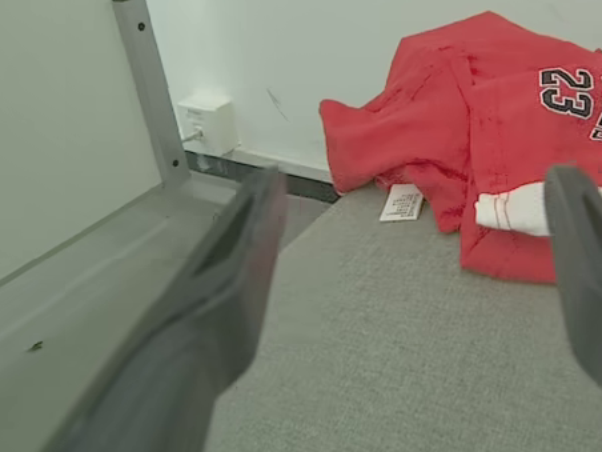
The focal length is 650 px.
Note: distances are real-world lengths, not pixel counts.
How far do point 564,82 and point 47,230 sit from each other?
774 mm

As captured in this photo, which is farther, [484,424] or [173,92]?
[173,92]

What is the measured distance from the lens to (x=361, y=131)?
1.468 ft

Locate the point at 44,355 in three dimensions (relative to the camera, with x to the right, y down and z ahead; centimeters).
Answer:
(-33.1, 16.8, 93.3)

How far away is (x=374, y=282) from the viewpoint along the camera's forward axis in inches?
14.21

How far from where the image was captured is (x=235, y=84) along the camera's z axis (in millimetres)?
1097

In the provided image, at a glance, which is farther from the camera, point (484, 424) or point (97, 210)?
point (97, 210)

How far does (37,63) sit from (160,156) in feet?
0.813

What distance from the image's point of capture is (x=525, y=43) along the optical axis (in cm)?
45.7

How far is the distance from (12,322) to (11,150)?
0.264 m

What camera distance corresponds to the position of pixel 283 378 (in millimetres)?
326

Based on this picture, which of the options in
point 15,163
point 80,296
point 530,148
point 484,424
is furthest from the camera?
point 80,296

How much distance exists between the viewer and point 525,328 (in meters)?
0.302

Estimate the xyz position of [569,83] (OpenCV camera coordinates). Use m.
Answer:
(0.158, -0.084, 0.357)

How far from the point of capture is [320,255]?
0.398 metres

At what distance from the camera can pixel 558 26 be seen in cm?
72.2

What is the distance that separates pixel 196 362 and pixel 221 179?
3.644 ft

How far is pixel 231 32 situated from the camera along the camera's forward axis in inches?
41.25

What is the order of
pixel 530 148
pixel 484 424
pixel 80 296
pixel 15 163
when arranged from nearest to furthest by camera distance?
1. pixel 484 424
2. pixel 530 148
3. pixel 15 163
4. pixel 80 296

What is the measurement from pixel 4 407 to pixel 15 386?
4.0 centimetres

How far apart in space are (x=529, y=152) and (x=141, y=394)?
304mm

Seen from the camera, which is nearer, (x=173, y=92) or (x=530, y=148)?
(x=530, y=148)

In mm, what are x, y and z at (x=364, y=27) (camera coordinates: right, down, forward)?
(91, -280, 890)
